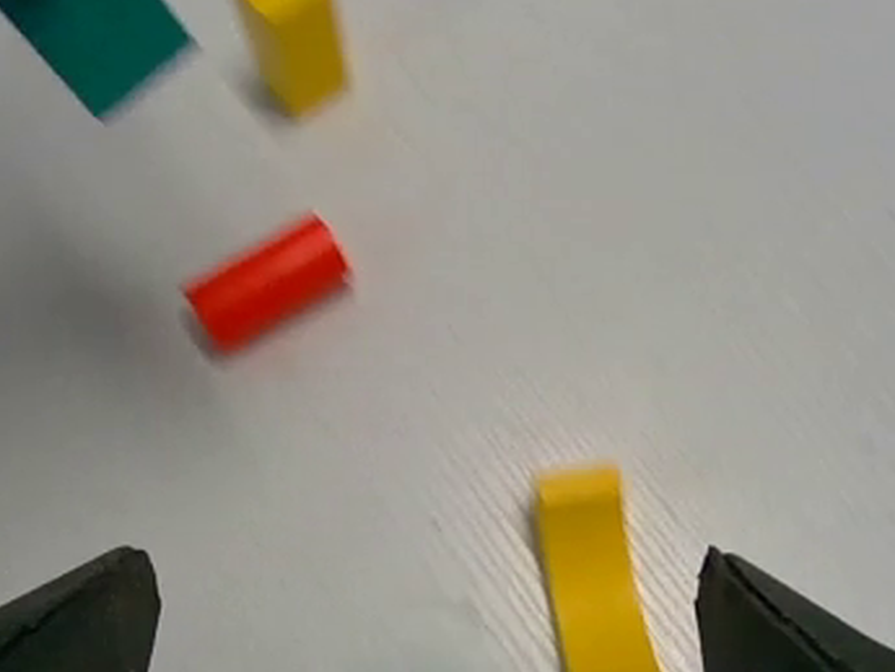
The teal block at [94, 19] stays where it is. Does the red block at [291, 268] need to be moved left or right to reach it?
left
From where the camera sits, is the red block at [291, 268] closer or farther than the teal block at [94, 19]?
farther
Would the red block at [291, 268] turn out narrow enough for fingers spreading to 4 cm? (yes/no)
yes
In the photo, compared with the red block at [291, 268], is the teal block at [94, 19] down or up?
up
